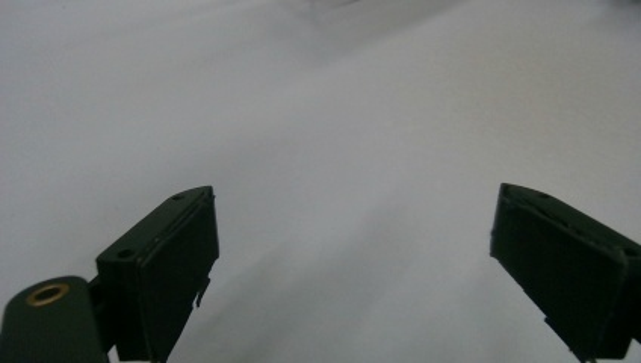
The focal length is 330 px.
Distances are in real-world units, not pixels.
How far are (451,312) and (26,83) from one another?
9.21 inches

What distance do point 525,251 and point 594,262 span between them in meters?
0.02

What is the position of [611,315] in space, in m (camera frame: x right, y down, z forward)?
(0.056, 0.026, 0.062)

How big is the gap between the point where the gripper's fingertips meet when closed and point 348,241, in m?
0.03

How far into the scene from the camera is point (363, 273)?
12.7cm

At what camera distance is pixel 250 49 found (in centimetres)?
21.3

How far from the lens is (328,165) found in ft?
0.52

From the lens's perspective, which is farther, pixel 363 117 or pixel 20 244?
pixel 363 117

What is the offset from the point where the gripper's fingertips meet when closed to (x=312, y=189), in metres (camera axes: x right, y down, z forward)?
(-0.014, -0.003, 0.037)

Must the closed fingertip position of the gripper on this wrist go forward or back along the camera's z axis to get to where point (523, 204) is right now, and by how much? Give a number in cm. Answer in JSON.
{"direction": "back", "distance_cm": 3.2}

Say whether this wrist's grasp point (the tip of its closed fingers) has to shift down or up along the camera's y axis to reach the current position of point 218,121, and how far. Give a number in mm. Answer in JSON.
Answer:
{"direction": "up", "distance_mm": 37}

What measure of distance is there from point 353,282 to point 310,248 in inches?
0.82

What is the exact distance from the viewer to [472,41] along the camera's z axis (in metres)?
0.25

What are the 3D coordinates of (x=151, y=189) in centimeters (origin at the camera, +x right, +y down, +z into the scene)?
(-7.2, 0.4, 14.1)

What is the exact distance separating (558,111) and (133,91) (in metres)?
0.25

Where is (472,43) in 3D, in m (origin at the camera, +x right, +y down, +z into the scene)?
(0.116, -0.104, 0.246)

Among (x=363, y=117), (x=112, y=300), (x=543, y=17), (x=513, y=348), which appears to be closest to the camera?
(x=112, y=300)

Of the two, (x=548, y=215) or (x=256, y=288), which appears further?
(x=256, y=288)

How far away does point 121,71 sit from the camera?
0.19 metres

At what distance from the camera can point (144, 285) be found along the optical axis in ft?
0.20

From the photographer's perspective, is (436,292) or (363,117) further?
(363,117)

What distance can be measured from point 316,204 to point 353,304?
4.5 cm

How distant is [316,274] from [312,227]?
20 millimetres

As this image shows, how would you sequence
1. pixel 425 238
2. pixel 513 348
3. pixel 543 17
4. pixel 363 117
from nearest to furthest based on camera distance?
pixel 513 348 → pixel 425 238 → pixel 363 117 → pixel 543 17

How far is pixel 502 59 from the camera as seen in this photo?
23.5 centimetres

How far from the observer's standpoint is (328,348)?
109 millimetres

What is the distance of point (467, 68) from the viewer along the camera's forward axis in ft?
0.73
